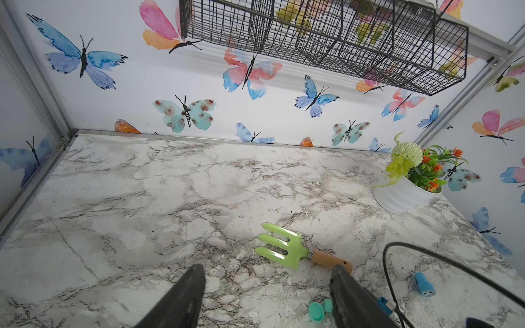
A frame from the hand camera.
(1) Still short of the green garden fork after the jaws advance 42 cm straight ahead? Answer yes or no.
Solution: No.
(2) Tell me whether the jaws would still fall short of the teal cap at (x=316, y=311) once pushed 20 cm along their axis. Answer yes or no.
Solution: No.
(3) Aligning with the teal cap at (x=316, y=311). Lateral correction? Vertical correction?
Solution: Right 8.6 cm, then down 25.6 cm.
(4) Where does the green garden fork sit, left or right, with respect to the gripper?
Solution: Right.
